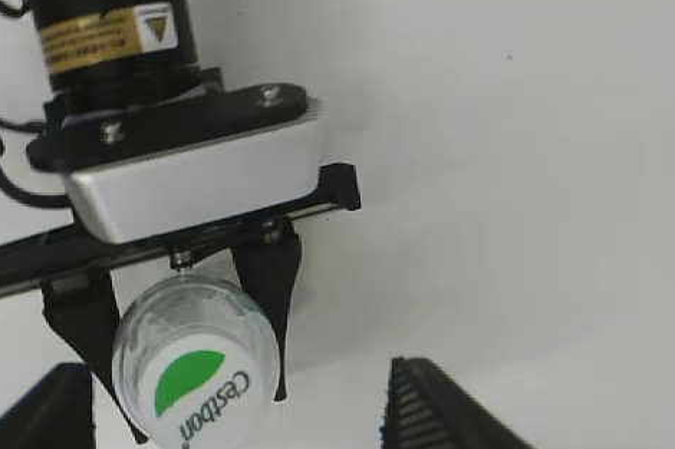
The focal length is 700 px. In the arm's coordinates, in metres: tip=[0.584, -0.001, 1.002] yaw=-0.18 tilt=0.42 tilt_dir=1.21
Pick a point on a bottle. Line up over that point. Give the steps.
Bottle: at (196, 344)
Spot straight below the gripper: (224, 367)
Gap right in the image ≈ -0.006 m
Gap up in the image ≈ 0.005 m
Image right, in the arm's axes = (cos(yaw), sin(yaw)) = (cos(-0.18), sin(-0.18)) = (0.984, -0.179)
Image up, in the arm's axes = (-sin(yaw), cos(yaw)) = (0.179, 0.984)
Move = gap right × image right + gap up × image up = -0.006 × (0.984, -0.179) + 0.005 × (0.179, 0.984) = (-0.005, 0.006) m
Target = tip + move = (0.584, -0.001) + (-0.005, 0.006) = (0.579, 0.005) m
Distance to move = √((-0.005)² + 0.006²) = 0.008 m
Already lined up (within 0.02 m)? 0.008 < 0.02, so yes
